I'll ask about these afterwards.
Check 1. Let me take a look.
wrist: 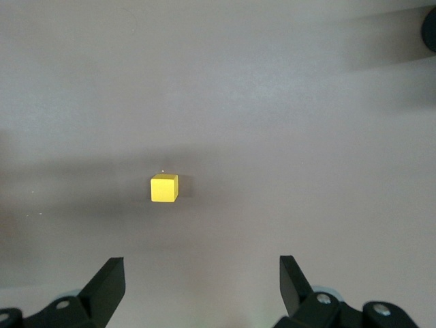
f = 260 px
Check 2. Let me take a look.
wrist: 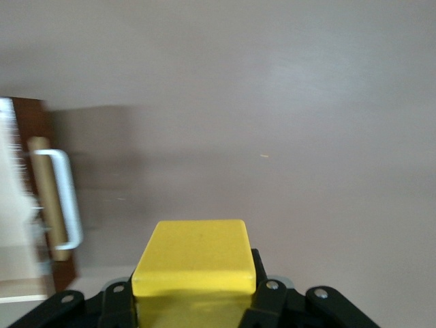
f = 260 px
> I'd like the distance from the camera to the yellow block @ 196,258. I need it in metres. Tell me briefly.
Roughly 0.116 m.
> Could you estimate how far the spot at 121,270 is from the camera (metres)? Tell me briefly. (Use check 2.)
I'd say 0.590 m.
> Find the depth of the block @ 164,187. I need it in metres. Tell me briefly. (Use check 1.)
Depth: 0.542 m.
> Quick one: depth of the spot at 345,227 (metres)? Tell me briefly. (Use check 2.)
Its depth is about 0.529 m.
